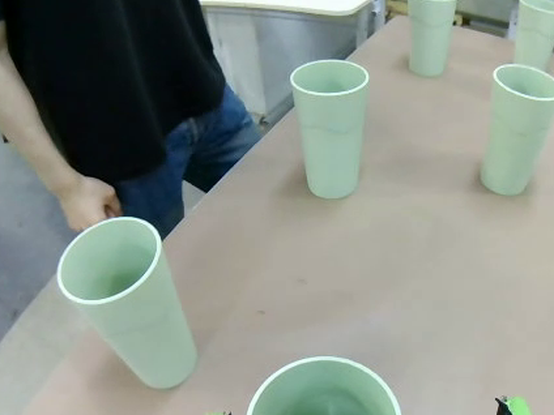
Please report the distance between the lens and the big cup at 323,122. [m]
0.50
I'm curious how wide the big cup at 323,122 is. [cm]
7
